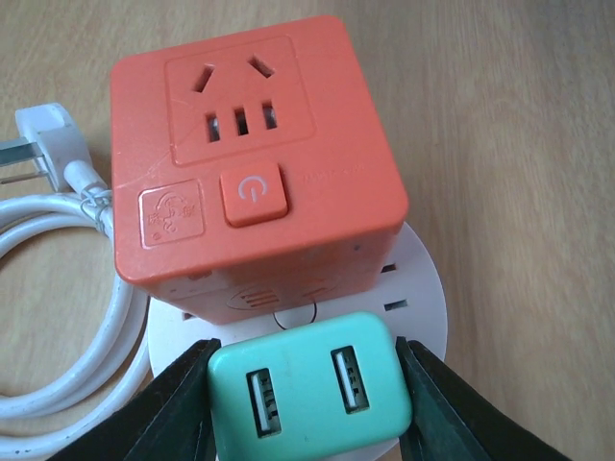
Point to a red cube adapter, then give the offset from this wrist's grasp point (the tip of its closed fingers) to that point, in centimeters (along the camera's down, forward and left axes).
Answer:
(250, 164), offset (-4.6, -2.0, 1.1)

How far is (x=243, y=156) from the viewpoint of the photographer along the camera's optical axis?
79mm

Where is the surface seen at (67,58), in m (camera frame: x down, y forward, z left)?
(-0.096, 0.211, 0.134)

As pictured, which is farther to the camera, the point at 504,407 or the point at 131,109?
the point at 504,407

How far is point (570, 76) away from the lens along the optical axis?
0.616 feet

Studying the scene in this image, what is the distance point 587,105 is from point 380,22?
0.370 feet

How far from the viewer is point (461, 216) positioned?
0.541 feet

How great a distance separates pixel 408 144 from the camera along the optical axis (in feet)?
0.587

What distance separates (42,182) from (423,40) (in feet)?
0.682

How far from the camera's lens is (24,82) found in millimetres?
206

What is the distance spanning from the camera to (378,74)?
7.66 inches

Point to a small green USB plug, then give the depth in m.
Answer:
[309,398], 0.074 m

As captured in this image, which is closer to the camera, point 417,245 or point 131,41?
point 417,245

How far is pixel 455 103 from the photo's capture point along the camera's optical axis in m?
0.186

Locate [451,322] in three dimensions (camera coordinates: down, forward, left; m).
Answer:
(0.038, 0.149, -0.058)

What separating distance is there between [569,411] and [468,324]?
44mm

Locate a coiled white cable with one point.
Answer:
(58, 289)

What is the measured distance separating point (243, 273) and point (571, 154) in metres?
0.171

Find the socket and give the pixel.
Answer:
(423, 289)

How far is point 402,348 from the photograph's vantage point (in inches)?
3.45

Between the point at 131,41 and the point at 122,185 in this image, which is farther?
the point at 131,41
